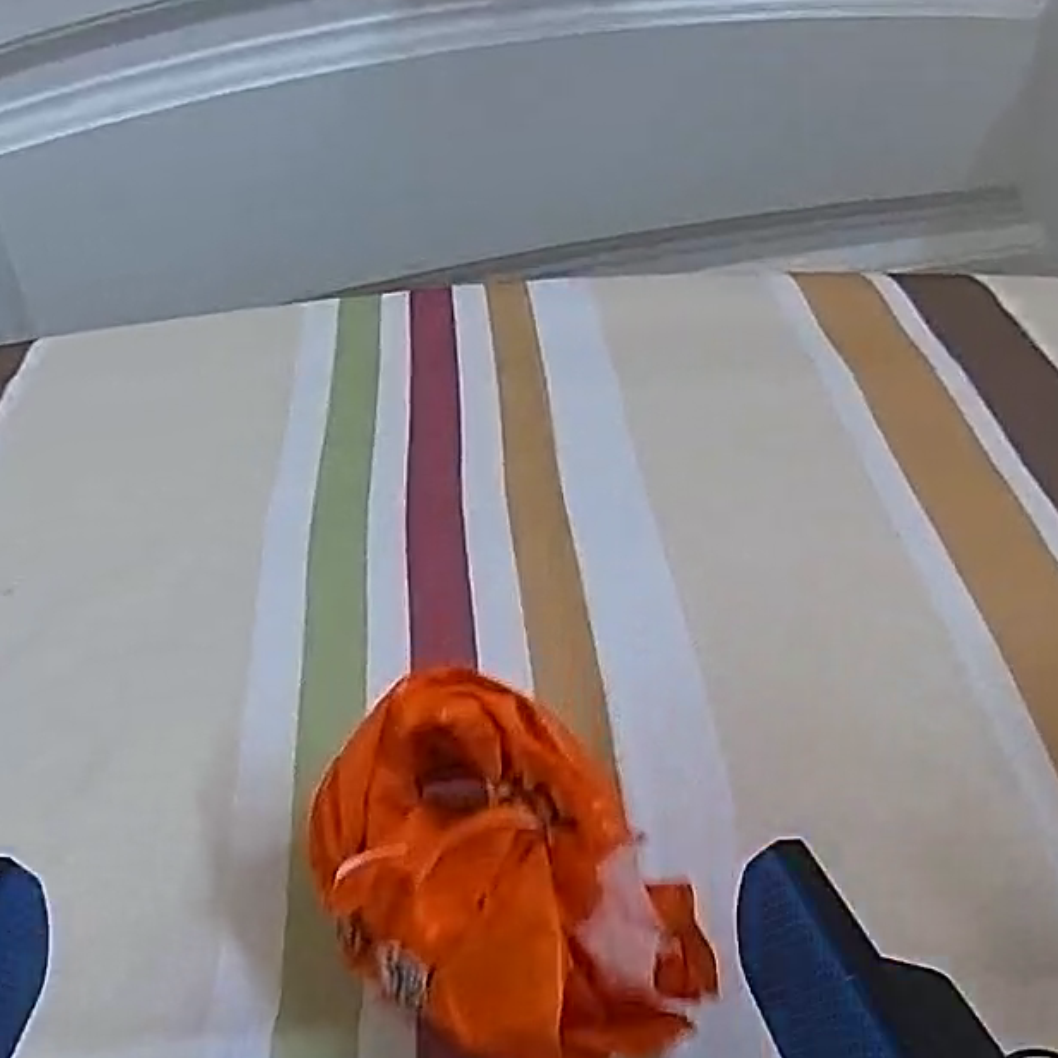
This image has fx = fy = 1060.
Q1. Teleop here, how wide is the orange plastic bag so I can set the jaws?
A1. 38 millimeters

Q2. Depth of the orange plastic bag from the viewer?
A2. 122 millimeters

